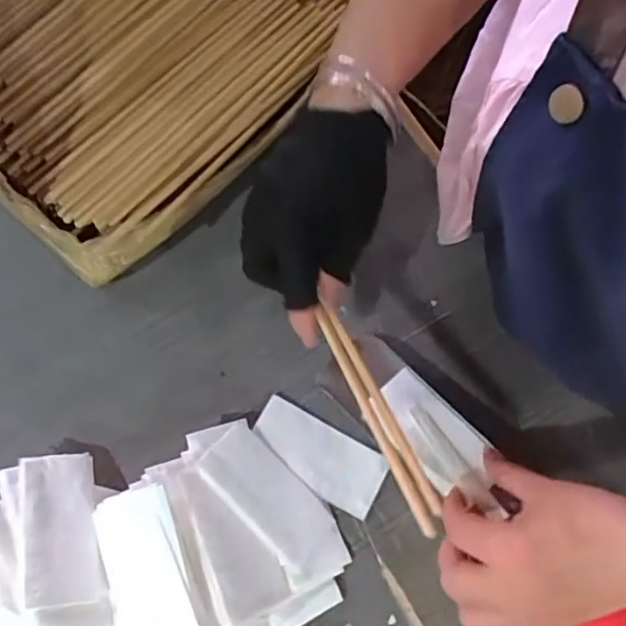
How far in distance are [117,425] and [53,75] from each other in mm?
267

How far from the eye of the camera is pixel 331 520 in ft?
1.392

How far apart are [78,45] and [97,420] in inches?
11.15

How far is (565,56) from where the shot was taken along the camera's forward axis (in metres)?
0.249

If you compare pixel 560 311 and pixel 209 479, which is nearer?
pixel 560 311

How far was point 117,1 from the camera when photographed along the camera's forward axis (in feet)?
1.583

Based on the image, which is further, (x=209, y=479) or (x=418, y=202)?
(x=418, y=202)

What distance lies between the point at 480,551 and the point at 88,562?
9.43 inches

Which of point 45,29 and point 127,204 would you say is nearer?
point 127,204

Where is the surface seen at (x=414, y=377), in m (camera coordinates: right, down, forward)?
(0.071, 0.045, 0.441)

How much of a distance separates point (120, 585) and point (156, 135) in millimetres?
299

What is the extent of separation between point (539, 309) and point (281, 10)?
0.292 m

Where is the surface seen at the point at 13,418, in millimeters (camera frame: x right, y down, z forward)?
(-217, 77, 455)

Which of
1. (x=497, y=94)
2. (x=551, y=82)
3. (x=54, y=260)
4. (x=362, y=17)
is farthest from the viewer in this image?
(x=54, y=260)

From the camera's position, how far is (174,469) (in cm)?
41.7

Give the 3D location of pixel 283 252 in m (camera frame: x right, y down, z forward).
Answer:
(-0.018, -0.037, 0.391)

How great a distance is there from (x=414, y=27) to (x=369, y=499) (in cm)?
30.6

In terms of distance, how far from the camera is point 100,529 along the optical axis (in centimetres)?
40.3

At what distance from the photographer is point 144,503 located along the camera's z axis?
392 millimetres

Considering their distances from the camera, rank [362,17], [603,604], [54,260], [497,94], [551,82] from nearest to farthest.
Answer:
1. [551,82]
2. [497,94]
3. [603,604]
4. [362,17]
5. [54,260]

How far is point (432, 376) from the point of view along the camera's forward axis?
0.454 metres

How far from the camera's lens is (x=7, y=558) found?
380mm

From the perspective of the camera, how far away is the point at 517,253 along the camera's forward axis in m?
0.336
